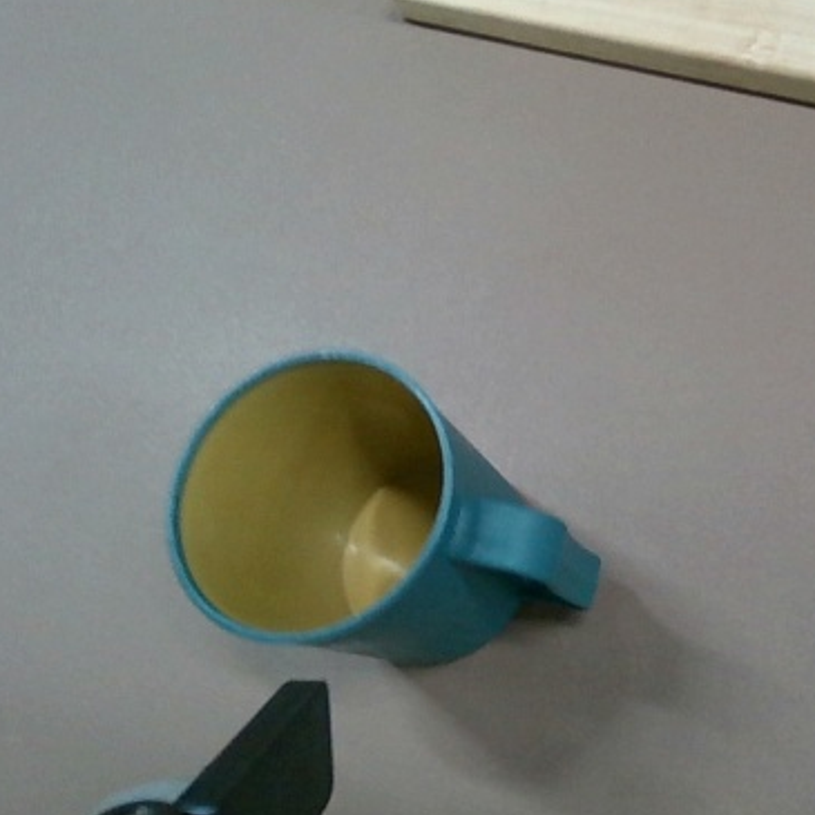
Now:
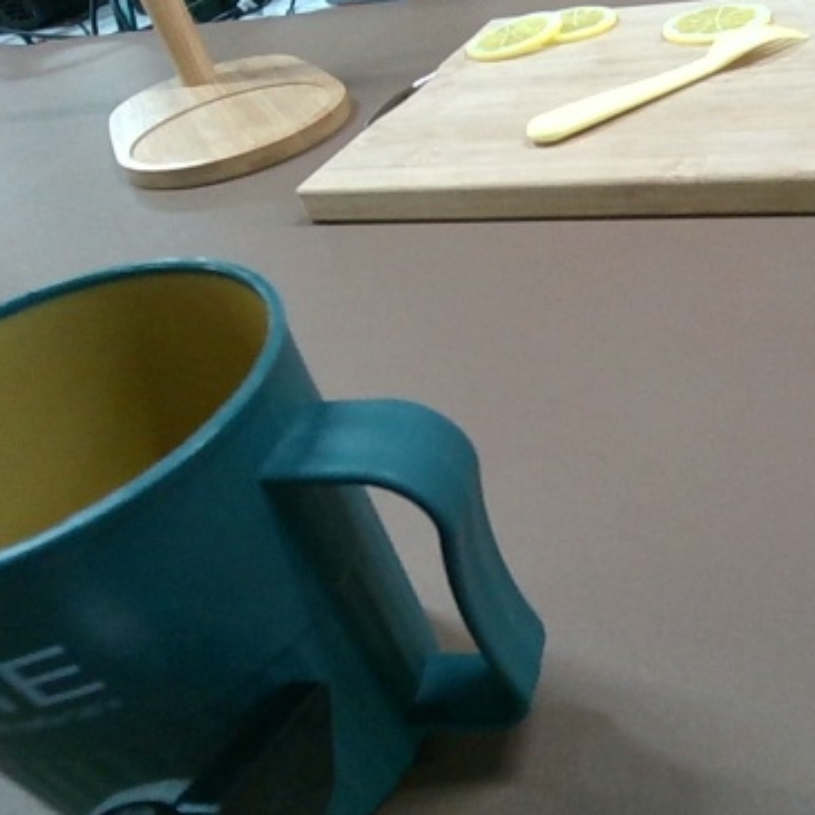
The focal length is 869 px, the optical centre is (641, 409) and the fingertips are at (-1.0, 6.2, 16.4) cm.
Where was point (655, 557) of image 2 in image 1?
[689, 474]
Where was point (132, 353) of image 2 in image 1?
[345, 415]
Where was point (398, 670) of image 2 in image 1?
[512, 573]
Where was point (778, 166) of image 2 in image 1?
out of view
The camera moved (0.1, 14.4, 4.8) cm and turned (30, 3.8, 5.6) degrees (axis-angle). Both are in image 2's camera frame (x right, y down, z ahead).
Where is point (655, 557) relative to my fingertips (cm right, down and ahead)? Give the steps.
Same point in image 1: (689, 474)
Lens distortion: small
With the camera's turn undone = (689, 474) rotated by (-30, -3.8, -5.6) degrees = (667, 996)
Parallax in y = 996 - 557 = 439 px
Pixels from centre = 996 - 409 = 587 px
Depth = (focal length × move down - pixels from centre × move ahead) / parallax = (869 × 14.4 - 587 × 4.8) / 439 = (12513.6 - 2817.6) / 439 = 9696 / 439 = 22.1 cm
Right of the camera = (x - centre x) × depth / focal length = (655 - 641) × 22.1 / 869 = 0.4 cm
Down from the camera = (y - centre y) × depth / focal length = (557 - 409) × 22.1 / 869 = 3.8 cm
Offset = (right, down, depth) - fingertips = (0.4, 3.8, 22.1) - (-1.0, 6.2, 16.4) = (1.4, -2.4, 5.7) cm
Between the fingers? no
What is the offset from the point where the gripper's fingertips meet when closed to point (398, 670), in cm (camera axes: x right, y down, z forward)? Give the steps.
Same point in image 1: (512, 573)
Lens distortion: small
With the camera's turn undone = (512, 573) rotated by (-30, -3.8, -5.6) degrees = (452, 1184)
Parallax in y = 1184 - 670 = 514 px
Pixels from centre = 1184 - 409 = 775 px
Depth = (focal length × move down - pixels from centre × move ahead) / parallax = (869 × 14.4 - 775 × 4.8) / 514 = (12513.6 - 3720) / 514 = 8793.6 / 514 = 17.1 cm
Right of the camera = (x - centre x) × depth / focal length = (398 - 641) × 17.1 / 869 = -4.8 cm
Down from the camera = (y - centre y) × depth / focal length = (670 - 409) × 17.1 / 869 = 5.1 cm
Offset = (right, down, depth) - fingertips = (-4.8, 5.1, 17.1) - (-1.0, 6.2, 16.4) = (-3.8, -1.1, 0.7) cm
Between the fingers? maybe
